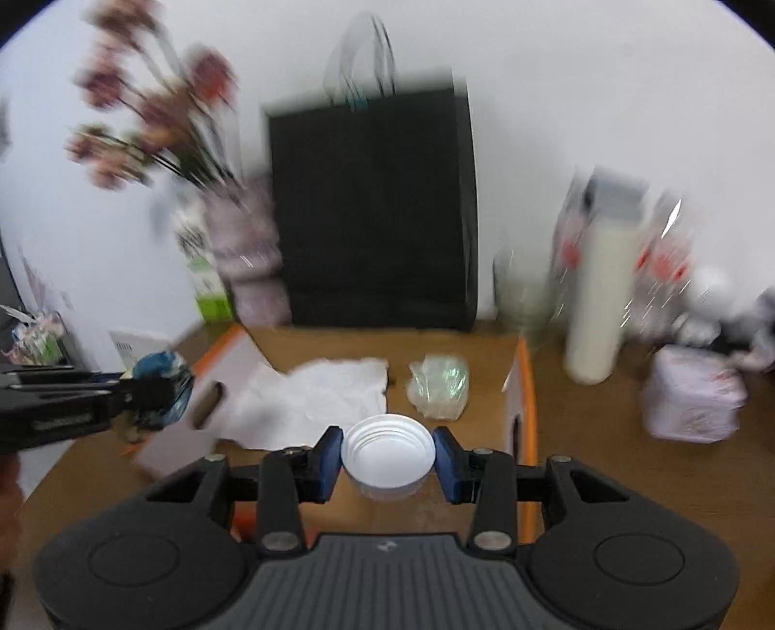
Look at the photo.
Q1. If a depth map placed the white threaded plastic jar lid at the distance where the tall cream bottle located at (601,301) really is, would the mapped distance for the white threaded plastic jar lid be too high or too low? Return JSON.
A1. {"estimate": "too high"}

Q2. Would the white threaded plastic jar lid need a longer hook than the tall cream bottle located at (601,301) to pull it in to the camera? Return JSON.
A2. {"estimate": "no"}

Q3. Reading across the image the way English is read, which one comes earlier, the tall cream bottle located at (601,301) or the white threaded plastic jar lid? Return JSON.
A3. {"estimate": "the white threaded plastic jar lid"}

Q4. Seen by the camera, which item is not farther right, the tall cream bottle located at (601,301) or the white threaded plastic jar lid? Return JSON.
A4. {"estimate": "the white threaded plastic jar lid"}

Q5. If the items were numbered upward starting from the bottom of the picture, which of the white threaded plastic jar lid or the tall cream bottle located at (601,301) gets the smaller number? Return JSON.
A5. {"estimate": "the white threaded plastic jar lid"}

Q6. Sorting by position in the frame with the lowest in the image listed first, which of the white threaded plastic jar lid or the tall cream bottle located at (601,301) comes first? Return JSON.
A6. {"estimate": "the white threaded plastic jar lid"}

